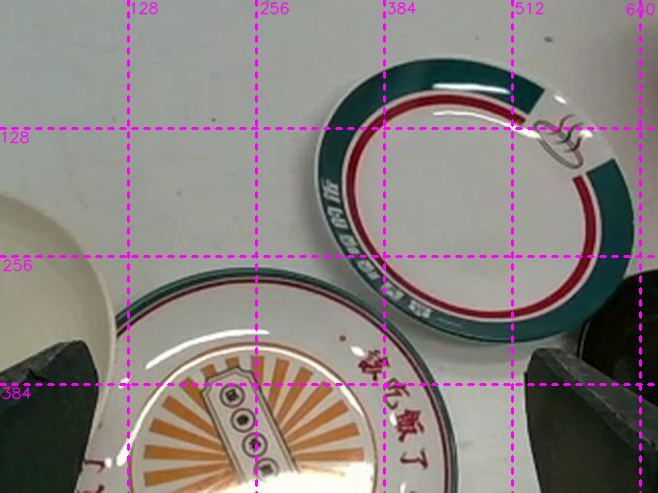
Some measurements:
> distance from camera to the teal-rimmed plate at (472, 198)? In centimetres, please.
~49.4 cm.
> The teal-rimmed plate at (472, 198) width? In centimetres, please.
~19.5 cm.
